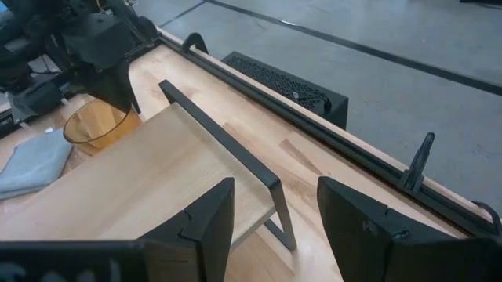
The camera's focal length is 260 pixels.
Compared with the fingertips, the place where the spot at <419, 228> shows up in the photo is lower.
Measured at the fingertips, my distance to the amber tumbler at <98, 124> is 33 cm.
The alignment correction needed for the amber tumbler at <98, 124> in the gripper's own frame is 22 cm to the left and 4 cm down.
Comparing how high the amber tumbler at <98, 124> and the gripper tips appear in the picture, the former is higher.
